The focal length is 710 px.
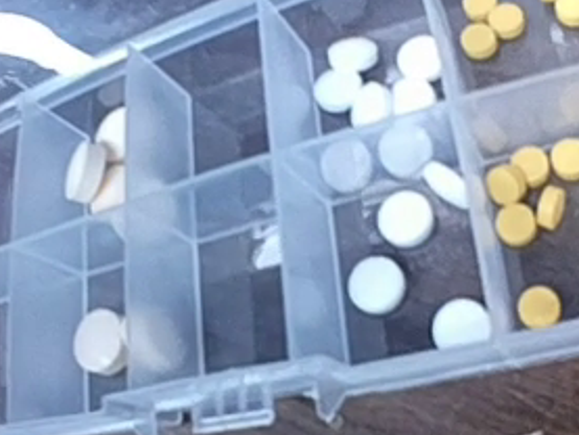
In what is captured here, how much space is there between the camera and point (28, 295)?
11.6 cm

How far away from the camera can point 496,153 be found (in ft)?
0.322

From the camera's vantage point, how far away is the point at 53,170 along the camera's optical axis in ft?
0.430

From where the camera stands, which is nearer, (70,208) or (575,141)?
(575,141)

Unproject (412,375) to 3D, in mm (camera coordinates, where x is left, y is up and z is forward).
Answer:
(-16, -20, 89)

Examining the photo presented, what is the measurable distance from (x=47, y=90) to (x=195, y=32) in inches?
1.35

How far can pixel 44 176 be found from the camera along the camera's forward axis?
129mm

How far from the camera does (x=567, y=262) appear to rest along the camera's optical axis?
0.305 ft

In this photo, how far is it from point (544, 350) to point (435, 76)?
49mm

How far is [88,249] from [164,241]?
0.016 m

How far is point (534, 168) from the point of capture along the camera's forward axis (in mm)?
97

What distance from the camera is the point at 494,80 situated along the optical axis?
0.355 ft

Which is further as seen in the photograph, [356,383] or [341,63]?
[341,63]

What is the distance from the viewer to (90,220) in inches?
4.38

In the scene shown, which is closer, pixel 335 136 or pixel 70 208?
pixel 335 136

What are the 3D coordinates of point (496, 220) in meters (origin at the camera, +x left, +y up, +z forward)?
(-0.029, 0.000, 0.096)

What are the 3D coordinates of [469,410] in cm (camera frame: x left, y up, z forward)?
(-2.5, -2.6, 9.3)

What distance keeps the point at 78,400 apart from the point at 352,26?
81 mm

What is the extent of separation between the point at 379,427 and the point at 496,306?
26 millimetres

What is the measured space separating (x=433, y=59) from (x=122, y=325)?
0.068m

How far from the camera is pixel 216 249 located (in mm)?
117
